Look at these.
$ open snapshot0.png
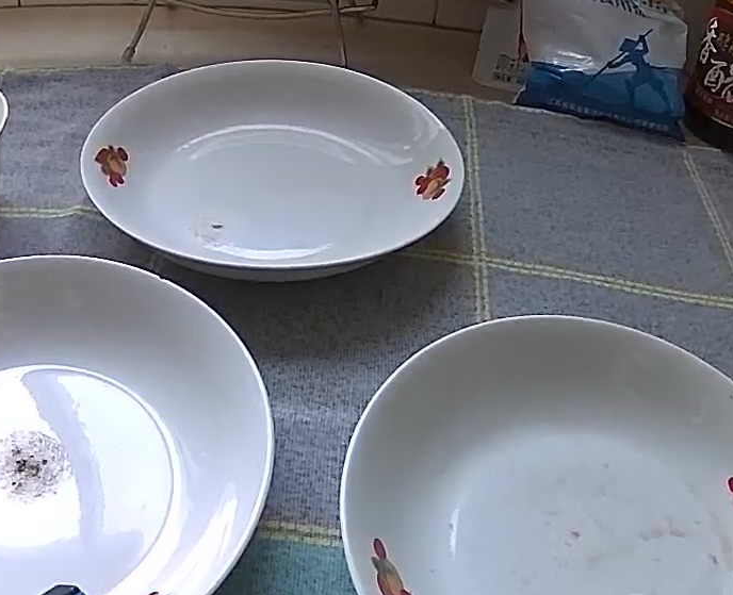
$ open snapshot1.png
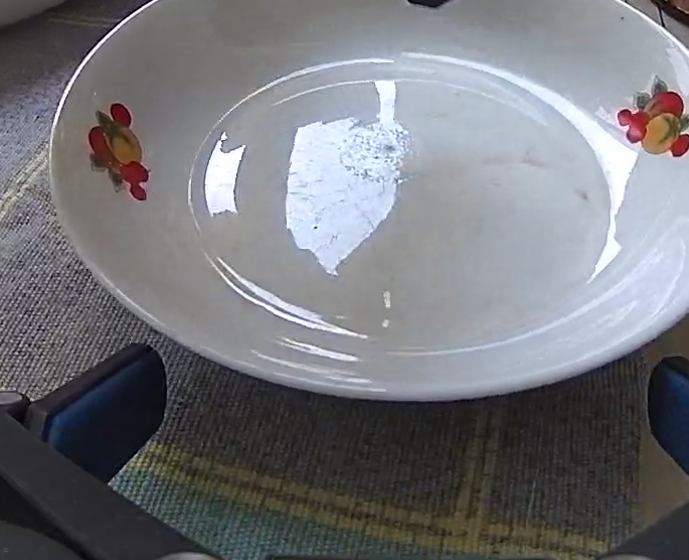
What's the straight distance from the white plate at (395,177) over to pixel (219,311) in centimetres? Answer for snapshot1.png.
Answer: 5.9 cm
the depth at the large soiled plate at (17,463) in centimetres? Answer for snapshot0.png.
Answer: 26.0 cm
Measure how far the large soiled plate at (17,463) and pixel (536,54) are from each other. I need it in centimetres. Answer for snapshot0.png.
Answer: 39.7 cm
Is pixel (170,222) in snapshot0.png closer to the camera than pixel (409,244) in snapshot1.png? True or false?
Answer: False
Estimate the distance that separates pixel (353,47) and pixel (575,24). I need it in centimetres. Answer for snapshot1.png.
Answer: 6.7 cm
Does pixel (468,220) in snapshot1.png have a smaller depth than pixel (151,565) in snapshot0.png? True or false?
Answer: True
